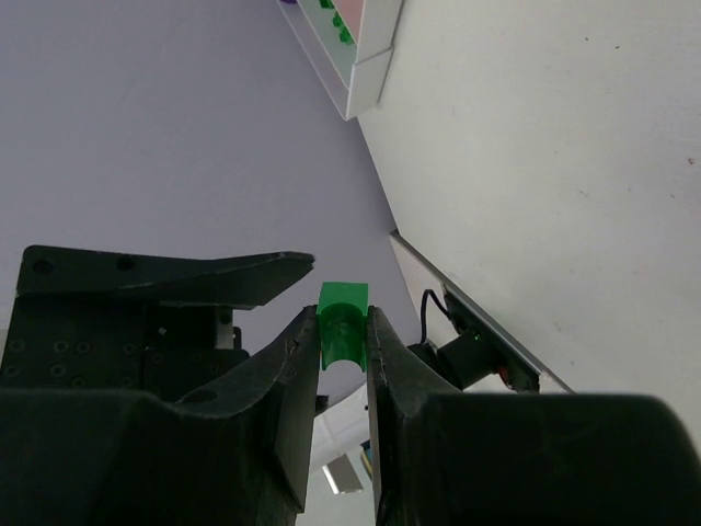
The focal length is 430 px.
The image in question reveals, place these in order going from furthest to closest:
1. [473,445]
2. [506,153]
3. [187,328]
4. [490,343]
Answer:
[490,343]
[506,153]
[187,328]
[473,445]

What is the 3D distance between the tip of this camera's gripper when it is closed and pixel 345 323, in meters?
0.027

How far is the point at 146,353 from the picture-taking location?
7.63 inches

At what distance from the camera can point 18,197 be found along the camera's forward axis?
0.574 meters

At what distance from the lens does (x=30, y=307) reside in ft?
0.576

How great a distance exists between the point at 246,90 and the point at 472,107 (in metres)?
0.393

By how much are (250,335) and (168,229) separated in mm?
249

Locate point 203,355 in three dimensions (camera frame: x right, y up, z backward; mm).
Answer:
(-74, -45, -205)

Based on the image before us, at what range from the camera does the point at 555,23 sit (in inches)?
8.72

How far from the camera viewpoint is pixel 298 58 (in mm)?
616

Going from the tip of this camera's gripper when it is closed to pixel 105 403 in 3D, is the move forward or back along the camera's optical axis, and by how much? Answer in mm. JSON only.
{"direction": "back", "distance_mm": 116}

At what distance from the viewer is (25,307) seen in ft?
0.574

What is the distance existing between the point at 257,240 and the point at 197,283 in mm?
560

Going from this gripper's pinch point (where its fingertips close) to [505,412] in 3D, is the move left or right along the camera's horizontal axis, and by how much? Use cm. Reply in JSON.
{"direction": "right", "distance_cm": 1.7}

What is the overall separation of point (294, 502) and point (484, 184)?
1.165ft

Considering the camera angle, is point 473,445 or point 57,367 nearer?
point 473,445

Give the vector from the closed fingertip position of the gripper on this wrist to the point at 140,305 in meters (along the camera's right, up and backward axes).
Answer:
(-0.091, -0.001, -0.039)

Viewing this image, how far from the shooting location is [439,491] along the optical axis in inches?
1.16

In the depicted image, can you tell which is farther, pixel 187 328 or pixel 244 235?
pixel 244 235

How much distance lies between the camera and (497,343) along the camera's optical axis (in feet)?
1.718

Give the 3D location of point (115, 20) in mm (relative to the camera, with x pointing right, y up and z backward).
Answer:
(-302, 298, -528)

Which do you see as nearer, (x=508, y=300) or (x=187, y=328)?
(x=187, y=328)

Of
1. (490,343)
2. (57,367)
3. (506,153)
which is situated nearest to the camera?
(57,367)

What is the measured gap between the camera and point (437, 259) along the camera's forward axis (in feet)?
2.039

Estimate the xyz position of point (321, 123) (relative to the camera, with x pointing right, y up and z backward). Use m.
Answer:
(-0.058, 0.213, -0.667)

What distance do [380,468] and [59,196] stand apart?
0.708 meters

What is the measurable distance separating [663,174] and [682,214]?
2.2cm
